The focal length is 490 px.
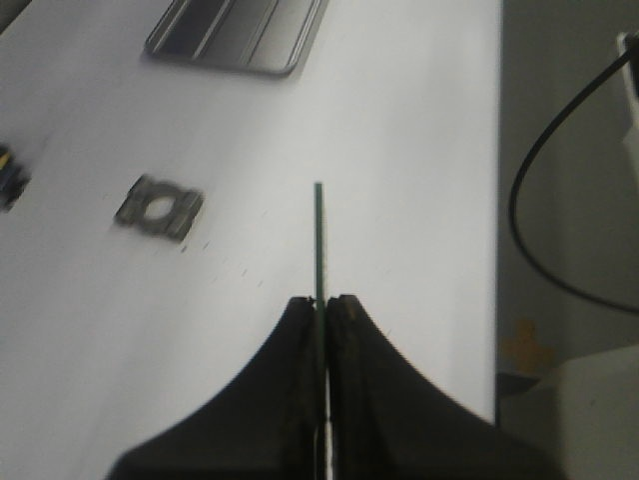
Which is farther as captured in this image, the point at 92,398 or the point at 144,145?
the point at 144,145

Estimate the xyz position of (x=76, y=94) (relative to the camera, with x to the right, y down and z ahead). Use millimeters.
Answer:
(-217, -110, 440)

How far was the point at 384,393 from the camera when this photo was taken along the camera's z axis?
0.08 meters

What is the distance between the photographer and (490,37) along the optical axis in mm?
471

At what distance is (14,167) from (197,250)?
0.507 ft

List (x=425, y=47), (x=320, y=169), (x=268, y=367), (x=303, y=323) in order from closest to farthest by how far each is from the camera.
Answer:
1. (x=268, y=367)
2. (x=303, y=323)
3. (x=320, y=169)
4. (x=425, y=47)

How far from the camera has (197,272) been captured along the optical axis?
334 millimetres

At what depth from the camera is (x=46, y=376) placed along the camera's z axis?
29.6 cm

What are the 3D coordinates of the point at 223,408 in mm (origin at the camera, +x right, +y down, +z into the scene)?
(-14, 27, 71)

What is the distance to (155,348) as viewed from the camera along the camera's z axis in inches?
11.98

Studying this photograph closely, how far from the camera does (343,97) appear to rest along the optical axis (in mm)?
431

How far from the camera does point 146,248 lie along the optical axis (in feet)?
1.14

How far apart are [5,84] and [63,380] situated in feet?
0.98

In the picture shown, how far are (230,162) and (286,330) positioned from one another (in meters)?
0.30

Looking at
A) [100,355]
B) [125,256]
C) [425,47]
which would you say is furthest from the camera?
[425,47]

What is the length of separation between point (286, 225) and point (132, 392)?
0.14m

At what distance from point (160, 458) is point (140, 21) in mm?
527

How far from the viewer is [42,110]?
429mm

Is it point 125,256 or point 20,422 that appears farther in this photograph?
point 125,256

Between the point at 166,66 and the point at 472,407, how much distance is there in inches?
15.12

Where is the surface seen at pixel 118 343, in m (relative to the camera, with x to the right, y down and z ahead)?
(-0.126, 0.078, 0.307)

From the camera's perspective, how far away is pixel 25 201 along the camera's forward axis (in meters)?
0.37

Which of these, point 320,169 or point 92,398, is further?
point 320,169
